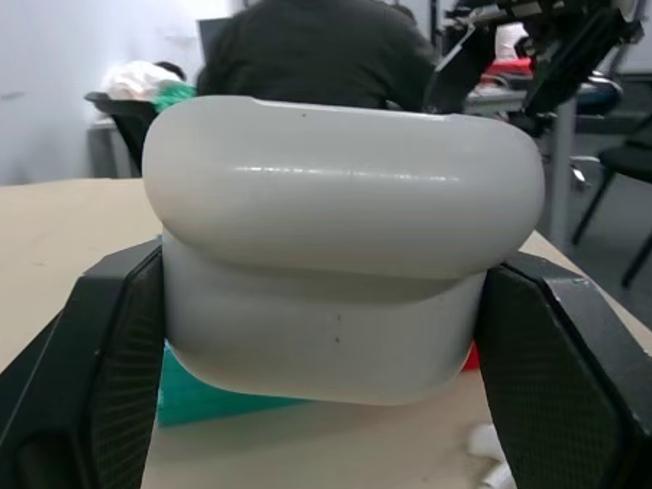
(1) Ranking point (142, 106) and point (236, 115) by distance from the camera, which comes out farther?
1: point (236, 115)
2: point (142, 106)
Solution: 2
(2) How far back from the lens is the case near (338, 265)?
1: 0.080 metres
2: 0.131 metres
Solution: 1
(3) Not the pixel distance, the real one: how far is point (236, 115) from the case near (338, 265)?
1: 0.057 metres
2: 0.125 metres
3: 0.275 metres
4: 0.026 metres
Solution: 4
(4) how far between point (284, 255) and point (142, 106)
1: 2.016 metres
2: 0.952 metres
Solution: 2
(5) Tell me the distance between the camera and point (594, 391).
1: 0.039 metres
2: 0.065 metres
Solution: 2
(6) Camera-to-point (510, 180) range?
1: 0.079 metres
2: 0.028 metres
3: 0.047 metres
4: 0.132 metres
Solution: 1
(7) Quick check: how far is point (381, 125) from point (594, 391)?
1: 0.077 metres
2: 0.043 metres
3: 0.136 metres
4: 0.024 metres
Solution: 2
